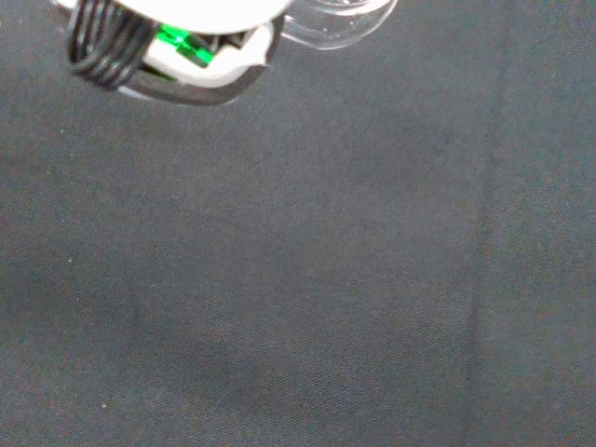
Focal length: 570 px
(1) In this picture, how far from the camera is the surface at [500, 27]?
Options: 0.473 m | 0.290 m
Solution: 0.290 m
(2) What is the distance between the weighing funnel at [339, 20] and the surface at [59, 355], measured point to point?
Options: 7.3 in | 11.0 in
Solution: 7.3 in
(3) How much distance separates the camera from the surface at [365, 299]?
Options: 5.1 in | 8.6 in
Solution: 8.6 in
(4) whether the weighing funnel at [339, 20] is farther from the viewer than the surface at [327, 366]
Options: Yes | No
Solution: Yes
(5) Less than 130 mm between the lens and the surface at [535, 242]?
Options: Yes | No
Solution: No
